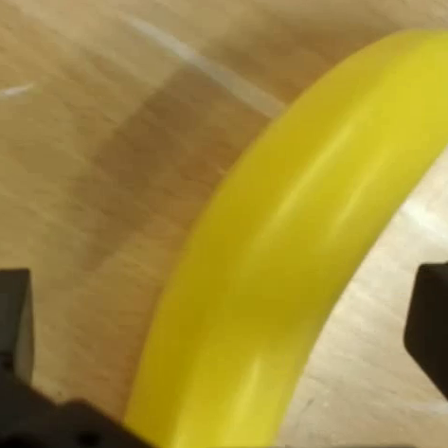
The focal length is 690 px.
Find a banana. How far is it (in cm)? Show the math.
Pixel: (270, 263)
Edge pixels: (234, 166), (362, 260)
Size in the image = √((362 − 234)² + (260 − 166)²) = 159 px
Real size ≈ 3.0 cm
Distance = focal length × real size / size in the image = 690 × 3.0 / 159 = 13.0 cm
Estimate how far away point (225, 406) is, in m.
0.14
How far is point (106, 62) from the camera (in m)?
0.16
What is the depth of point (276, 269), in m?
0.13
